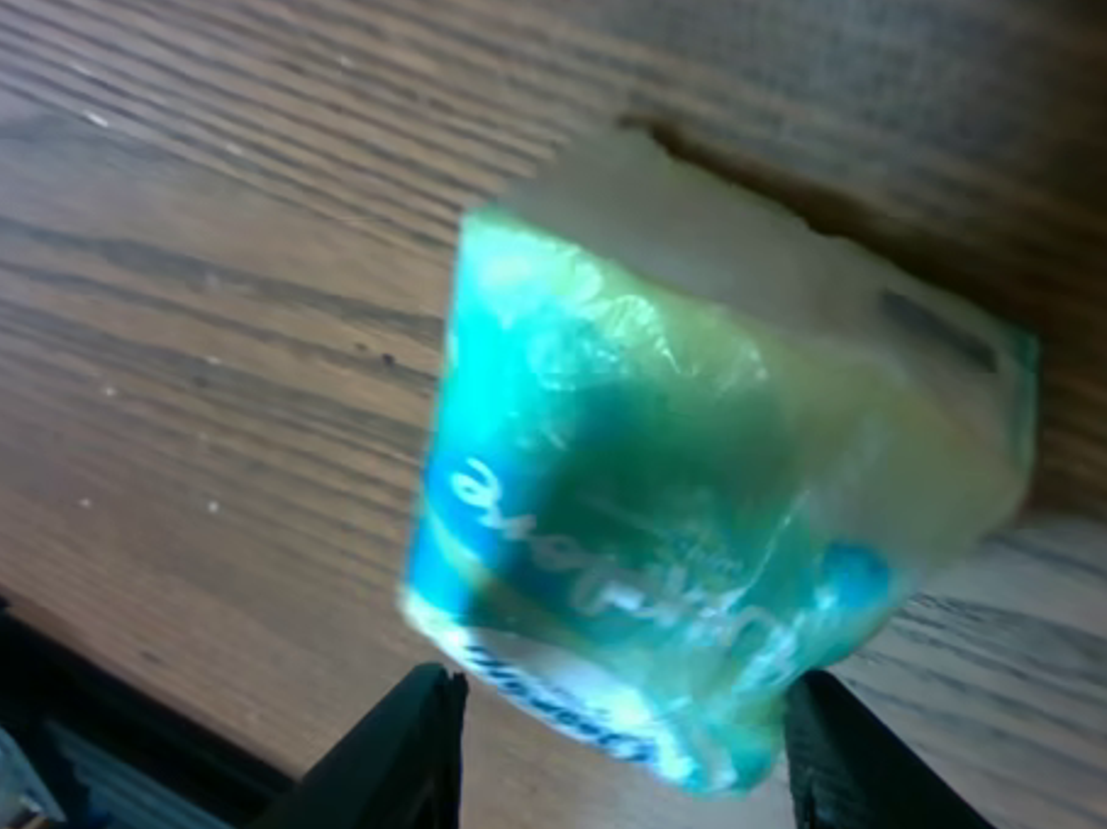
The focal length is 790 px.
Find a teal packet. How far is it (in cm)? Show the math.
Location: (732, 444)
Opposite edges: (446, 352), (910, 592)
Size in pixels = √((910 − 446)² + (592 − 352)²) = 522 px
Real size ≈ 4.5 cm
Distance from the camera = focal length × real size ÷ size in pixels = 790 × 4.5 ÷ 522 = 6.8 cm
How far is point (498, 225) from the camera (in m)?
0.061
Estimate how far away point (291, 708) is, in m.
0.210
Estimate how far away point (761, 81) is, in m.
0.076
